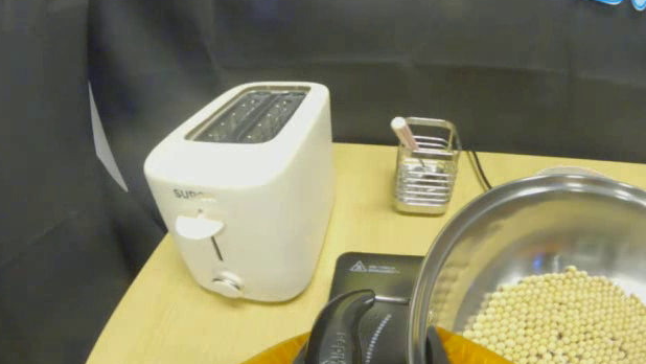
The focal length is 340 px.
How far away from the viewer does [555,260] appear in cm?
21.7

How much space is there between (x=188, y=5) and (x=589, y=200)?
68.5cm

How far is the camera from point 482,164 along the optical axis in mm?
551

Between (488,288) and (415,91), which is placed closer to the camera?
(488,288)

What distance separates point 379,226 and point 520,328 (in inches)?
10.51

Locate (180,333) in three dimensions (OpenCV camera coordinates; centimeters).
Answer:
(-15.4, 17.6, 29.2)

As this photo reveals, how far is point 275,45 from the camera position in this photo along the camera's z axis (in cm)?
55.5

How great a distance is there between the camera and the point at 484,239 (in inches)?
7.92

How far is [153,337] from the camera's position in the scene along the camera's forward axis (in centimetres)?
28.3

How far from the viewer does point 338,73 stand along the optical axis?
57.7 centimetres

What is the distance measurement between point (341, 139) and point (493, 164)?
0.996ft

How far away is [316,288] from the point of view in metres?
0.350

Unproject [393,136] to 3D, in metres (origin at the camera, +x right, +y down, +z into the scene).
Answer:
(0.139, -0.103, 0.646)

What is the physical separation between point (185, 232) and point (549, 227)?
0.930 ft

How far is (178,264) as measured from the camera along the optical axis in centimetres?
37.7

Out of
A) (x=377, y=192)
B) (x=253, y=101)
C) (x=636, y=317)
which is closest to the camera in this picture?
(x=636, y=317)

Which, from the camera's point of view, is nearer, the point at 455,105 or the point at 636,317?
the point at 636,317

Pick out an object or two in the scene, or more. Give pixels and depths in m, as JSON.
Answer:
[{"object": "pot", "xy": [587, 296], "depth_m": 0.189}, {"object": "toaster", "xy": [243, 186], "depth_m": 0.232}, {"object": "induction cooktop", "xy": [378, 279], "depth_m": 0.294}]
